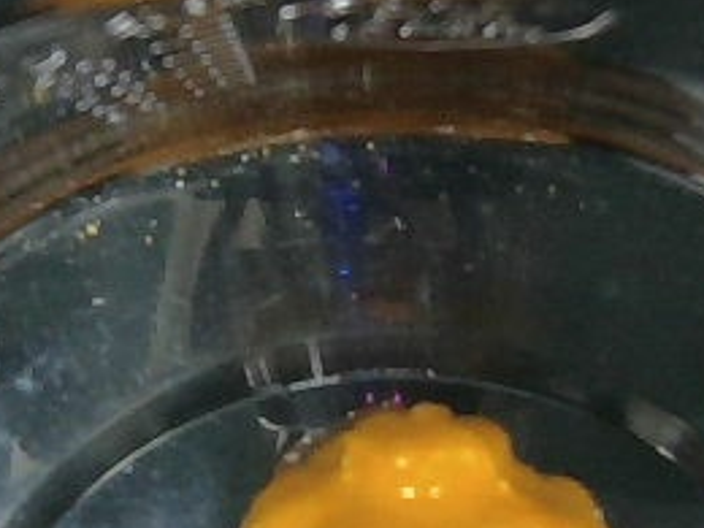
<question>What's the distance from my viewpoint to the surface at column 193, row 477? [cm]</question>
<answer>I'd say 15.7 cm.</answer>
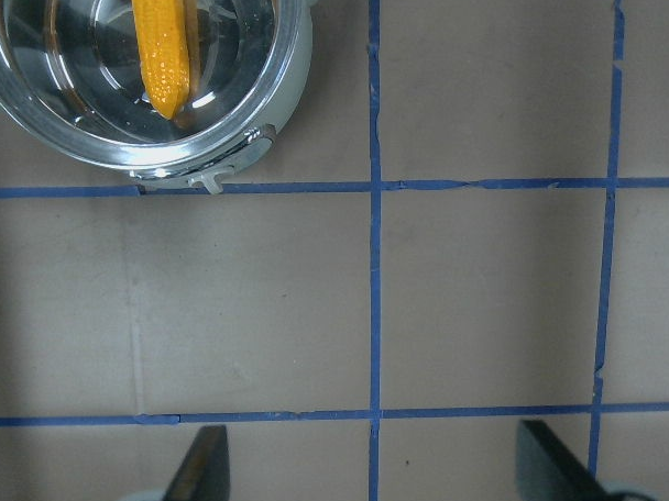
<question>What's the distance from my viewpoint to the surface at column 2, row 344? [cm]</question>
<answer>I'd say 52.2 cm.</answer>
